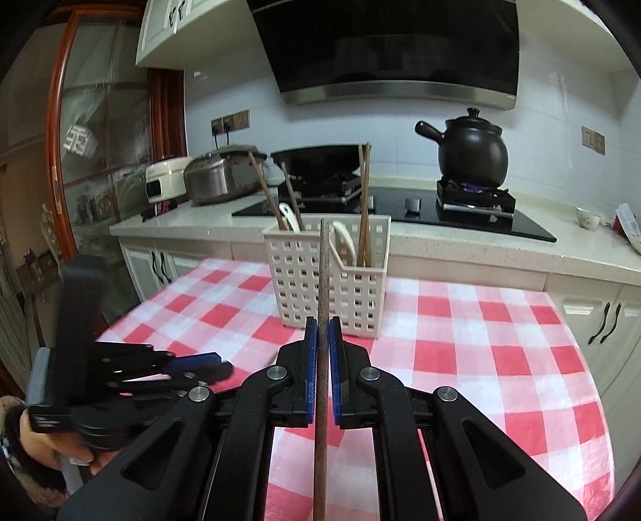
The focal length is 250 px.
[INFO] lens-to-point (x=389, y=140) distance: 86.1 cm
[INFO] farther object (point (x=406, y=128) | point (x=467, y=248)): point (x=406, y=128)
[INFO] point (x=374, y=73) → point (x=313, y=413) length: 94.0 cm
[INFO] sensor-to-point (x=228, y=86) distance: 95.6 cm
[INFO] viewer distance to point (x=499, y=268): 37.4 cm
